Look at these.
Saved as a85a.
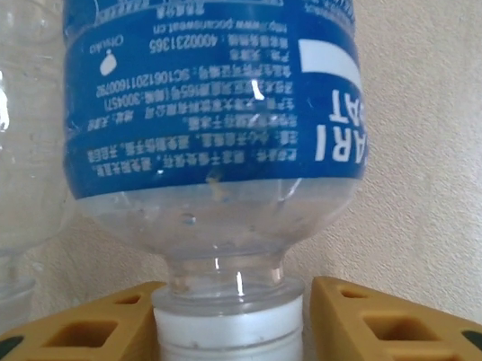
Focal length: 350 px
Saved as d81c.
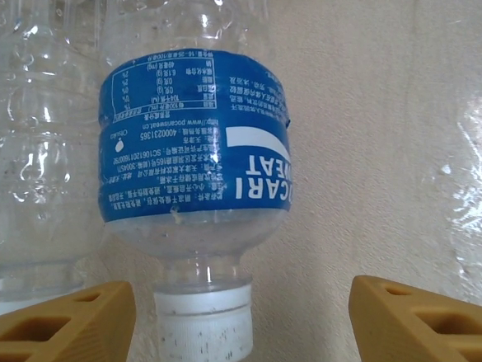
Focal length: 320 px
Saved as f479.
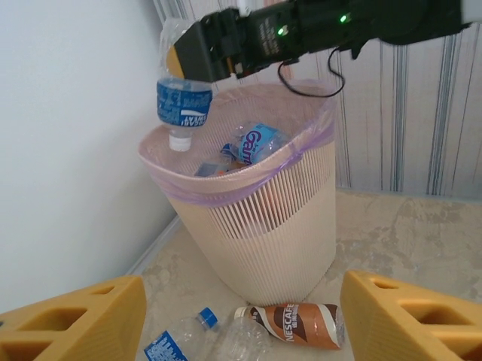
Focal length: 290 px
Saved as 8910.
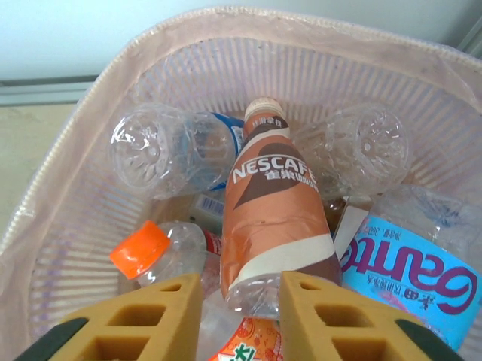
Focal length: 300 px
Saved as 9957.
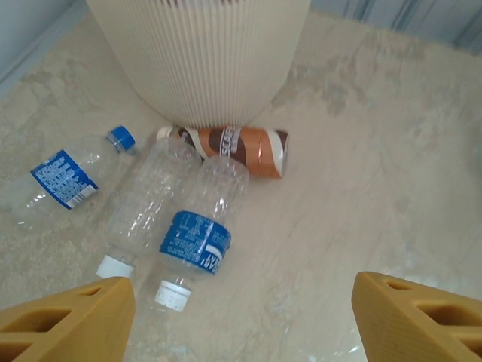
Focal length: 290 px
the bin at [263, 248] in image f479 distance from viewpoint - 37.9 cm
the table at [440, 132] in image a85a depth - 10.4 cm
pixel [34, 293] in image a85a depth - 11.9 cm
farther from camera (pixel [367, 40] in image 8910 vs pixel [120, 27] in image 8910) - pixel [120, 27] in image 8910
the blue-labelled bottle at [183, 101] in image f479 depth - 35.5 cm
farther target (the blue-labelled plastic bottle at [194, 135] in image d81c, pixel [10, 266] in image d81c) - pixel [10, 266] in image d81c
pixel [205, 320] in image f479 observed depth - 47.2 cm
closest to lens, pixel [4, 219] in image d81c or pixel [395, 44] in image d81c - pixel [4, 219] in image d81c
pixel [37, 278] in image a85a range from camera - 11.9 cm
